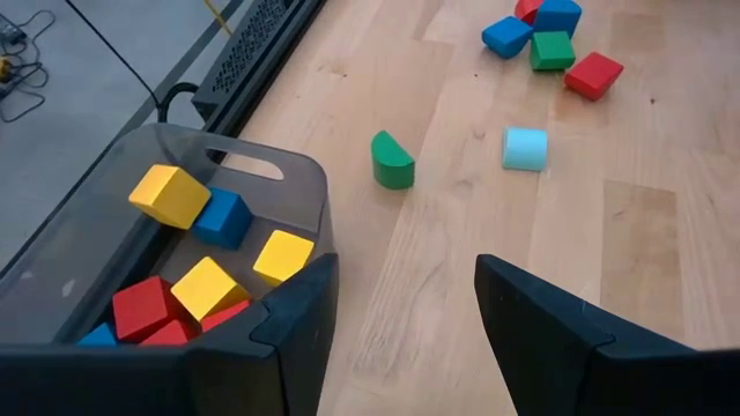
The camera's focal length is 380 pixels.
Query: If the gripper drifted off the cyan block at (525, 149) and ended up over the green half-round, which way did it drift, left or right?
Result: Left
Query: Which way could the cyan block at (525, 149) slide in the image and risk hitting the green half-round, right or left?
Result: Left
